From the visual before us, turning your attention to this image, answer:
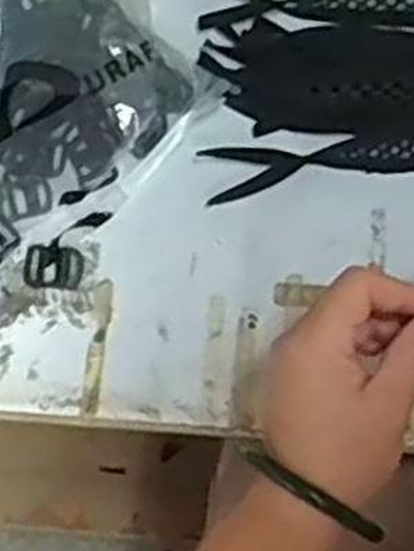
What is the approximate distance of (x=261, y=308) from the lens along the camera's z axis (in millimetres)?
596

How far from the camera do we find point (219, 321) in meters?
0.593

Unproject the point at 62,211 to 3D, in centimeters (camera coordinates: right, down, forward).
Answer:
(-9.2, -4.1, 61.6)

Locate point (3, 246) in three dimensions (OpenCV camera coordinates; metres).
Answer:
(-0.128, -0.018, 0.610)

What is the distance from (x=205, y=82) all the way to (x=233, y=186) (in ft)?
0.223

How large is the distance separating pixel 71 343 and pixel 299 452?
0.645 ft

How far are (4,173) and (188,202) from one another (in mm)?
123

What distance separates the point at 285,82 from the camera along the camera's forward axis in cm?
64.5

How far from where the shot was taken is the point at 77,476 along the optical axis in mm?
1121

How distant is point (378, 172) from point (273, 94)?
0.086 m

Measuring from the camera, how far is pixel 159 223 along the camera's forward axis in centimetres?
61.5

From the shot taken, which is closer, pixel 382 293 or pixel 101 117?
pixel 382 293

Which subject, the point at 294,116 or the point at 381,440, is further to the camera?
the point at 294,116

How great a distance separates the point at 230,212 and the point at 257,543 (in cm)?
24.4

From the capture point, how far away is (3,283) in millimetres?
603

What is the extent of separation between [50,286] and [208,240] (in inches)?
4.01

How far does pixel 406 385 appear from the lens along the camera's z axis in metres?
0.440

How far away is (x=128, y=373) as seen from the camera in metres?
0.581

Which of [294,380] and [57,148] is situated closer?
[294,380]

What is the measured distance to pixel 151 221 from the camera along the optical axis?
615 mm

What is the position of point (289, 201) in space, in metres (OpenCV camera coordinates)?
(0.051, -0.047, 0.620)
